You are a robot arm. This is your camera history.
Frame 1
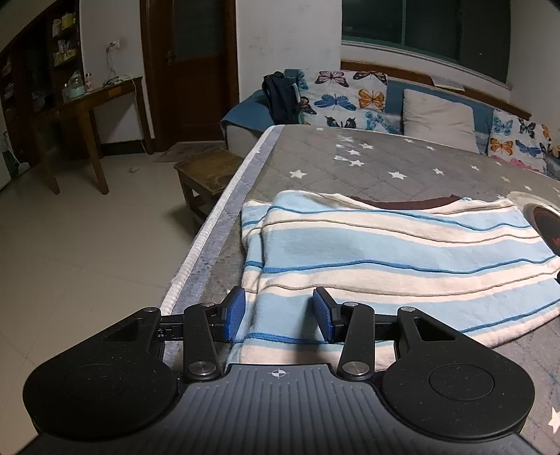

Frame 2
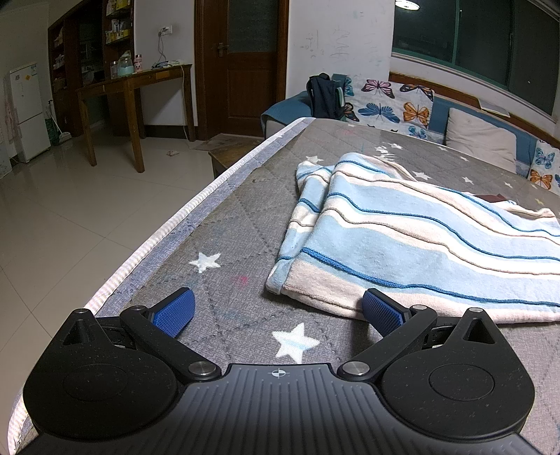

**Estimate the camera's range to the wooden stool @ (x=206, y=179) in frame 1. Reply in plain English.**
Roughly 95.5 centimetres from the viewpoint.

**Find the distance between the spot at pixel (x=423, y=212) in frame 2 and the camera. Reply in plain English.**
The depth is 20.5 centimetres.

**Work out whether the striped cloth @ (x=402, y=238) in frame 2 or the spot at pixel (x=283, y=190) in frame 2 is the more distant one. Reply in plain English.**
The spot at pixel (x=283, y=190) in frame 2 is deeper.

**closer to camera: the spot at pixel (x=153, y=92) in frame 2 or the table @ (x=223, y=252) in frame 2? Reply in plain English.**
The table @ (x=223, y=252) in frame 2 is the nearer one.

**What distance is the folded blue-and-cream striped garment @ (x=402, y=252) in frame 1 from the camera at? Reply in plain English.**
Looks like 21.5 centimetres.

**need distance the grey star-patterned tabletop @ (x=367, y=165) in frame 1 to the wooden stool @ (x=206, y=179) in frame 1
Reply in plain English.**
Approximately 70.0 centimetres.

